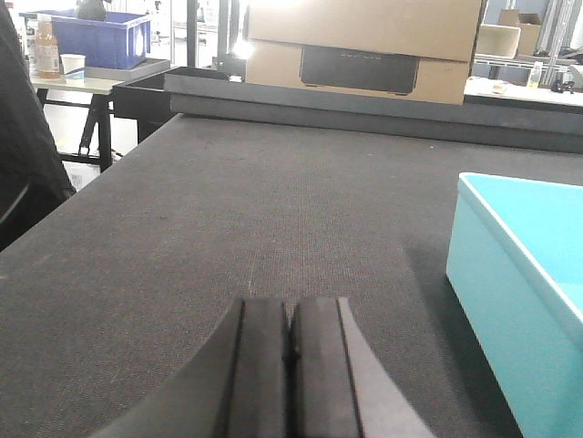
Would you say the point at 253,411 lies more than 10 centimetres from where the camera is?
No.

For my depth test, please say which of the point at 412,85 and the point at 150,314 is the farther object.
Between the point at 412,85 and the point at 150,314, the object deeper in the scene is the point at 412,85.

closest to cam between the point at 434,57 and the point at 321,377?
Of the point at 434,57 and the point at 321,377, the one in front from the camera's view is the point at 321,377.

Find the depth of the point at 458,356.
In camera coordinates, the point at 458,356 has a depth of 34.2 centimetres.

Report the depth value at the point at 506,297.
The point at 506,297 has a depth from the camera of 30.8 centimetres.

